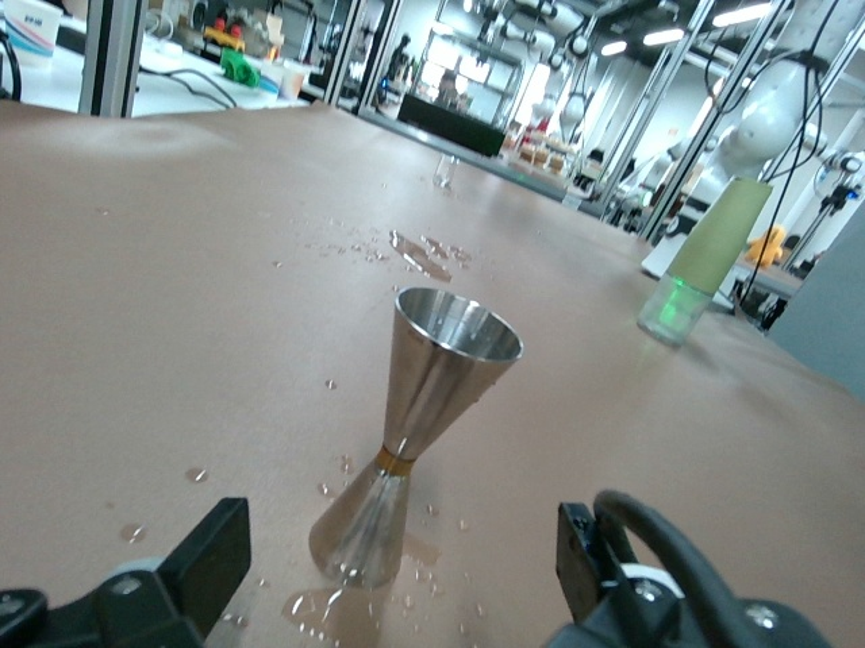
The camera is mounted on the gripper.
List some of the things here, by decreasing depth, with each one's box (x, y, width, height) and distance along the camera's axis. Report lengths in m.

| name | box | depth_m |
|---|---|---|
| white paper cup | [280, 61, 31, 39] | 1.544 |
| green plastic object | [220, 47, 40, 41] | 1.458 |
| small clear glass | [432, 154, 28, 35] | 1.443 |
| green plastic object | [668, 178, 104, 116] | 0.689 |
| metal double jigger | [310, 288, 213, 301] | 0.165 |

